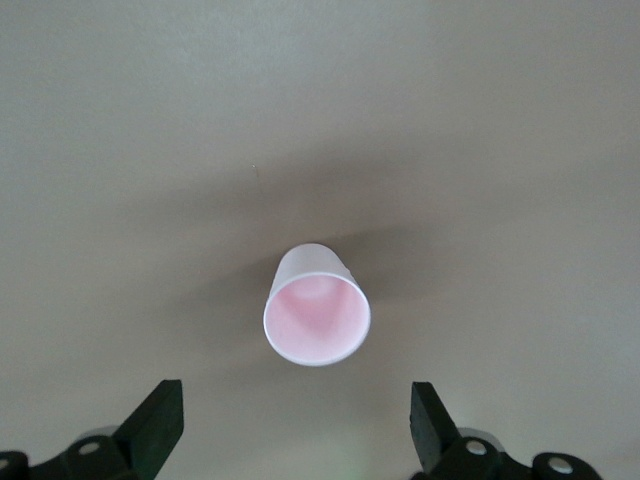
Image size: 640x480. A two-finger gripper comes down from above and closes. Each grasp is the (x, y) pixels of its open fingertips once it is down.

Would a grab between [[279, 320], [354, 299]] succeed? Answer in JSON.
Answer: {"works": false, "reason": "too_narrow"}

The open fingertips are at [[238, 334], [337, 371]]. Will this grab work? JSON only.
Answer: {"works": false, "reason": "slips"}

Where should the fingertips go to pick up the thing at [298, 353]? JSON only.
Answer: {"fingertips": [[254, 316], [375, 294]]}

